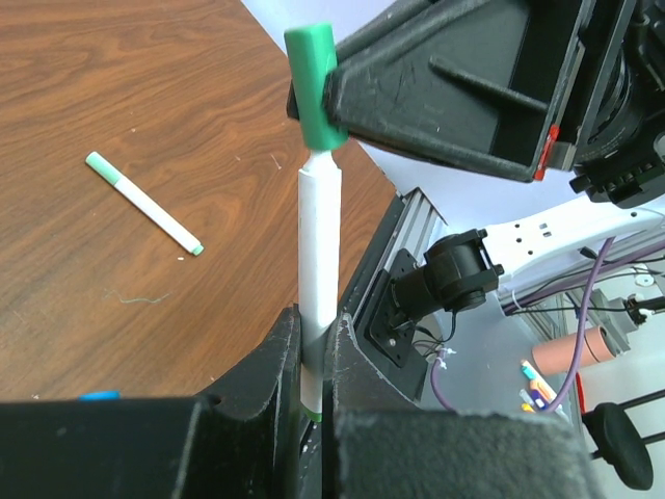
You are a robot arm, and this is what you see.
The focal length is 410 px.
| the surface at (x=537, y=43) depth estimate | 5in |
| camera proximity the table at pixel (x=125, y=276) vs the green pen cap at pixel (x=315, y=84) | the green pen cap |
| depth to the surface at (x=380, y=261) | 24in |
| the surface at (x=44, y=299) depth value | 11in |
| sensor-to-surface at (x=540, y=157) distance | 6in |
| the surface at (x=162, y=26) distance from viewpoint | 19in |
| the surface at (x=307, y=94) z-depth | 4in |
| estimated depth of the surface at (x=306, y=102) | 4in |
